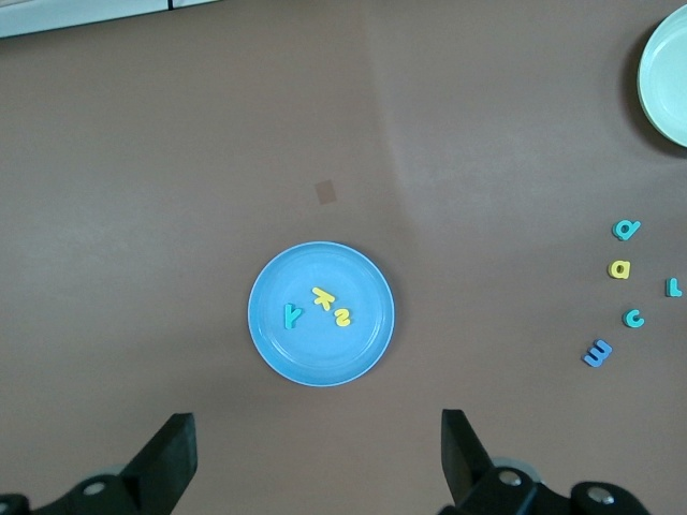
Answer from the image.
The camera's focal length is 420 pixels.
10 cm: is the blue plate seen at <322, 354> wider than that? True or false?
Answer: True
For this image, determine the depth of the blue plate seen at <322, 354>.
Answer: 58.1 cm
